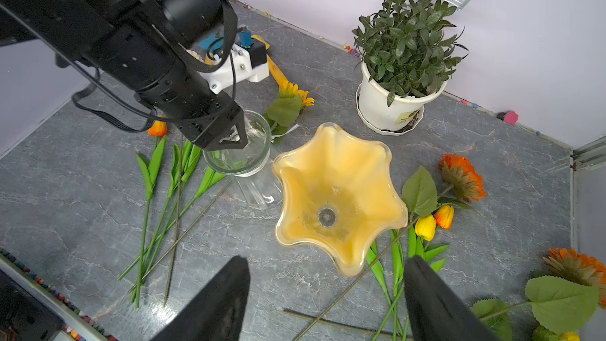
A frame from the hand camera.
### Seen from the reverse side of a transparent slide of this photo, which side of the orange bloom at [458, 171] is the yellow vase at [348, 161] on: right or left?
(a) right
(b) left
(a) right

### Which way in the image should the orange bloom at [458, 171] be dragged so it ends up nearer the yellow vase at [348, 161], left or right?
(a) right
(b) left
(b) left

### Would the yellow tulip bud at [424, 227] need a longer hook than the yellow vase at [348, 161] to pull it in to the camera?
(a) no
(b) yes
(b) yes

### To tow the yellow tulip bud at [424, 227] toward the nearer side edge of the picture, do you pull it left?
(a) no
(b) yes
(a) no

